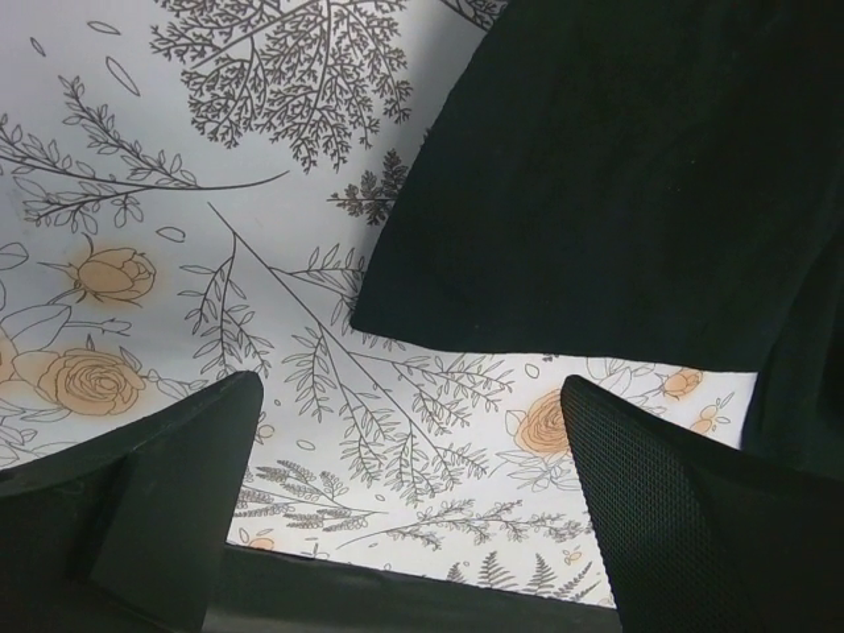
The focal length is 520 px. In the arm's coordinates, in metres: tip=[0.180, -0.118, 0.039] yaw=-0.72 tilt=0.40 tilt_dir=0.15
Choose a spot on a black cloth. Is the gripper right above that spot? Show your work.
Black cloth: pixel (623, 190)
Spot straight below the gripper: (388, 337)
Error right in the image ~ 0.074 m
Error up in the image ~ 0.045 m
Image right, in the arm's axes = (cos(yaw), sin(yaw)) = (cos(-0.72), sin(-0.72)) = (0.752, -0.659)
Image up, in the arm's axes = (-sin(yaw), cos(yaw)) = (0.659, 0.752)
Move = error right * image right + error up * image up = 0.074 * (0.752, -0.659) + 0.045 * (0.659, 0.752) = (0.085, -0.015) m
Target = tip + move = (0.180, -0.118) + (0.085, -0.015) = (0.265, -0.133) m
Length of the move = sqrt(0.085**2 + (-0.015)**2) = 0.086 m
Lined up (within 0.02 m)? 0.086 >= 0.02, so no
